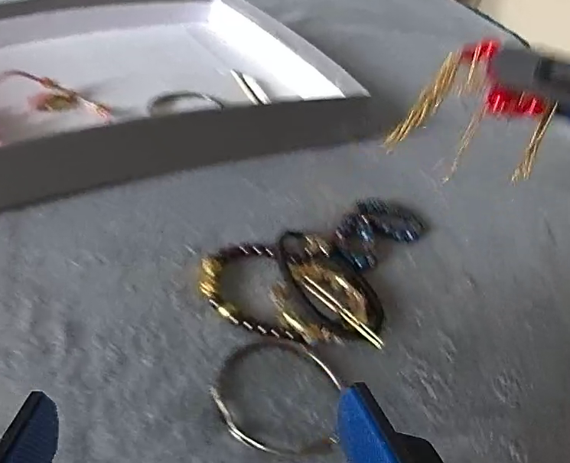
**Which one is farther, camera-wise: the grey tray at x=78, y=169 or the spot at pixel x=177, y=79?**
the spot at pixel x=177, y=79

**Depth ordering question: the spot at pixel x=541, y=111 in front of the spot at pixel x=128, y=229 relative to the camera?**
yes

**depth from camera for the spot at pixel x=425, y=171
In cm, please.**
about 30.0 cm

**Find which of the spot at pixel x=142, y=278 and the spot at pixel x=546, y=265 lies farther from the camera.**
the spot at pixel x=546, y=265

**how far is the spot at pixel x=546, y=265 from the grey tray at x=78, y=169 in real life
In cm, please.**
about 27.6 cm

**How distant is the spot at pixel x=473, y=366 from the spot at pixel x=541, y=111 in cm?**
about 11.0 cm

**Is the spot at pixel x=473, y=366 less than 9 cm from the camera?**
no

